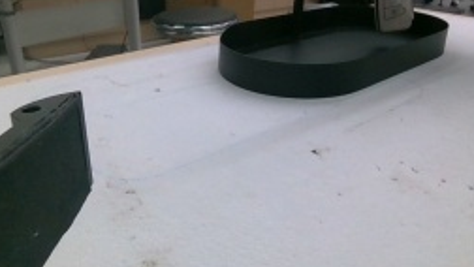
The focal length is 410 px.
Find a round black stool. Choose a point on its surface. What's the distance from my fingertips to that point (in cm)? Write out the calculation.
Where the fingertips would meet: at (277, 115), depth: about 11.4 cm
Round black stool: at (196, 21), depth: about 138.3 cm
Forward = object depth - fingertip depth = 138.3 - 11.4 = 126.9 cm
Right of the fingertips: about -16.7 cm
Down from the fingertips: about -23.4 cm
Distance = sqrt(forward^2 + right^2 + down^2) = sqrt(126.9^2 + (-16.7)^2 + (-23.4)^2) = 130.1 cm
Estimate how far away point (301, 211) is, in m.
0.206
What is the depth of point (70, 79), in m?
0.374
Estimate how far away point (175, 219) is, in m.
0.201
